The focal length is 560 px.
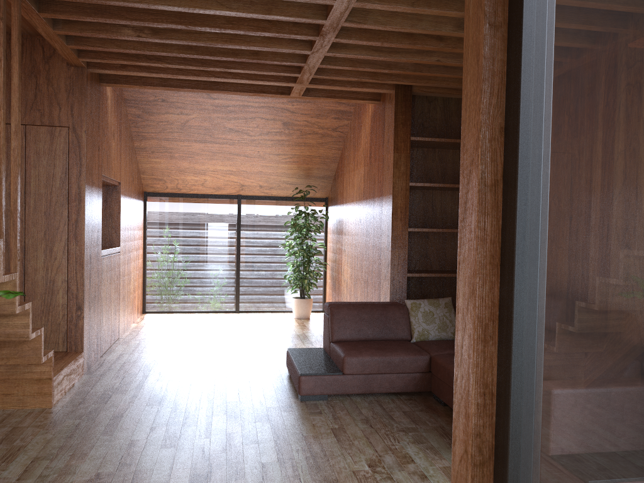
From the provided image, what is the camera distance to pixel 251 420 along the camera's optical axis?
3.29 m

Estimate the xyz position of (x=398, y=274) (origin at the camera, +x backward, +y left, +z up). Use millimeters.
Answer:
(-4636, -559, -248)

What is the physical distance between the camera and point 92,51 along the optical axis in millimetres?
3912

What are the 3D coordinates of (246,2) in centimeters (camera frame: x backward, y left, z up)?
(-301, 45, 131)

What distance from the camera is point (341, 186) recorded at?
21.9 feet

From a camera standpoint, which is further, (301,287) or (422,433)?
(301,287)

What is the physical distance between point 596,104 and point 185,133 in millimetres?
5739

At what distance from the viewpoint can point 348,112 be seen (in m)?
6.10

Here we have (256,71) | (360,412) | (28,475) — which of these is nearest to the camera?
(28,475)

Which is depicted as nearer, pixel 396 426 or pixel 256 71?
pixel 396 426

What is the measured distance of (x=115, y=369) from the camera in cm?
438

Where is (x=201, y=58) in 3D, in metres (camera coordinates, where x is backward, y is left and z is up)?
(-4.05, 0.94, 1.35)

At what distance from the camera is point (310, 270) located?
23.7 ft

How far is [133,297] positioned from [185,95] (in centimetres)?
239

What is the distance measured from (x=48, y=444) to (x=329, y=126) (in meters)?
4.40

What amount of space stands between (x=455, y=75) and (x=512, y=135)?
318cm

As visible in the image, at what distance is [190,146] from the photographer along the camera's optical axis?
21.0 feet

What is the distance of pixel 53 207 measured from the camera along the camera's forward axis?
4116 mm

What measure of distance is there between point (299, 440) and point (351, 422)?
1.35ft

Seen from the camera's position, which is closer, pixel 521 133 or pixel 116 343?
pixel 521 133

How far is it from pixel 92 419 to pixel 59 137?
2092 mm

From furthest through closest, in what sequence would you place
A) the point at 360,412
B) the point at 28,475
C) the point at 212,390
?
1. the point at 212,390
2. the point at 360,412
3. the point at 28,475

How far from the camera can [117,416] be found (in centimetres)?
331
